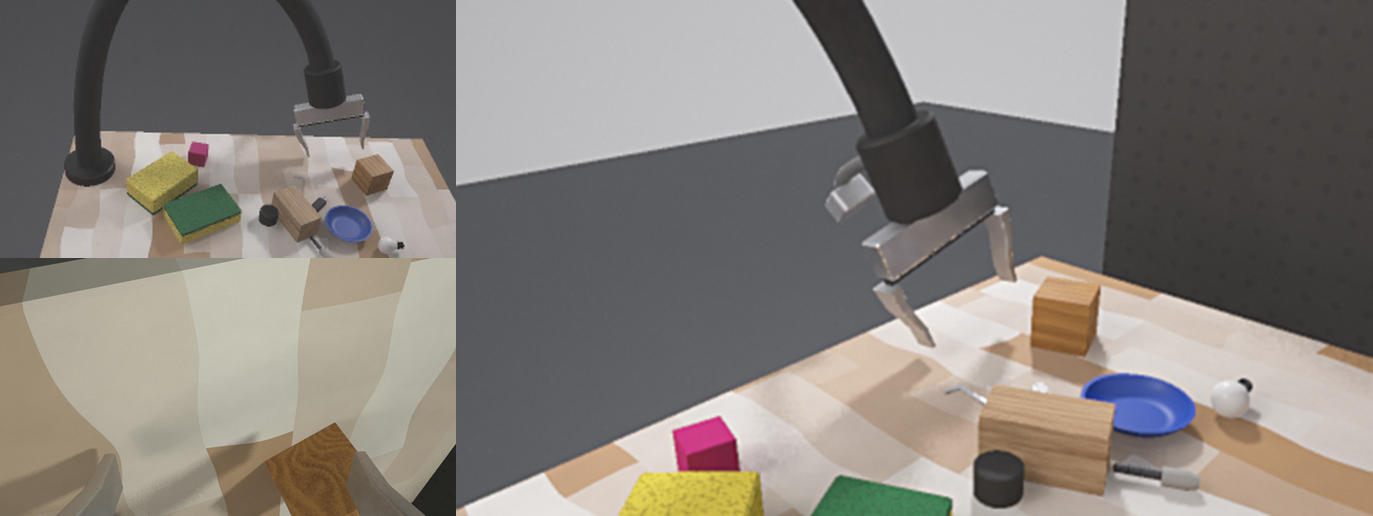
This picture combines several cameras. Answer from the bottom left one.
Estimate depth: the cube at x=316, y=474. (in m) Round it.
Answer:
Around 0.18 m.
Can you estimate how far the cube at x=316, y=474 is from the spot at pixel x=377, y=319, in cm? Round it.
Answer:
roughly 9 cm
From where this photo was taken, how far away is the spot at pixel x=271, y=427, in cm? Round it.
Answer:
Maybe 17 cm.
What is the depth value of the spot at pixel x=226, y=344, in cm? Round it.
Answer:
Somewhere near 12 cm.
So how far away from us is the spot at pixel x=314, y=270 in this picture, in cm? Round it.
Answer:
I'd estimate 12 cm.
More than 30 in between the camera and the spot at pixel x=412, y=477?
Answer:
no
